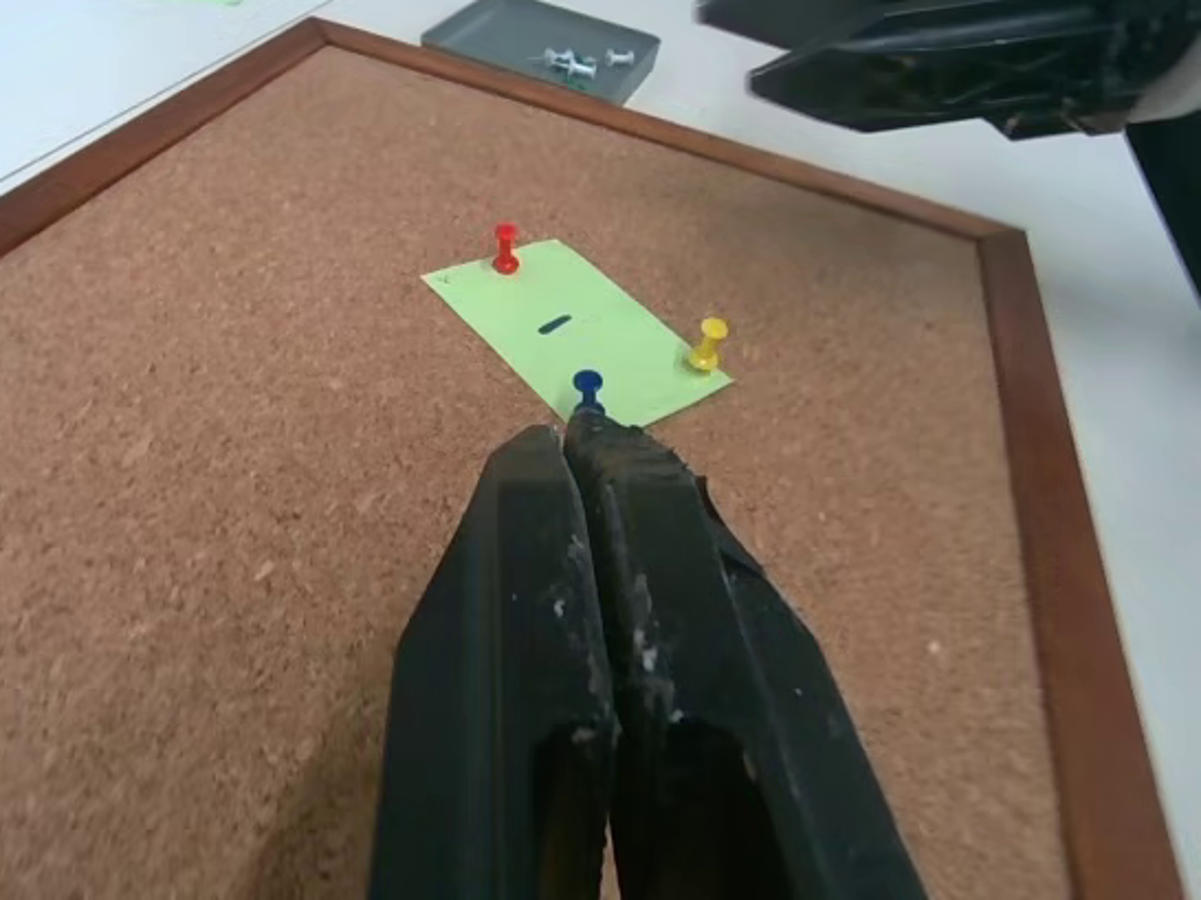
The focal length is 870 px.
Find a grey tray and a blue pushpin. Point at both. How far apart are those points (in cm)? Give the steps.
Grey tray: at (504, 29), depth ≈ 41.1 cm
Blue pushpin: at (588, 381), depth ≈ 20.2 cm
Offset across the image ≈ 16.8 cm
Depth offset = 41.1 - 20.2 = 20.9 cm
Straight-line distance = sqrt(offset across the image^2 + depth offset^2) = sqrt(16.8^2 + 20.9^2) = 26.8 cm
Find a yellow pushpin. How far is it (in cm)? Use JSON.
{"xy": [713, 328], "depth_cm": 21.9}
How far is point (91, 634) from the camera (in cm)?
15.0
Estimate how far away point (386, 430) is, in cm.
19.6
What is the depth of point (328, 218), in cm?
25.5
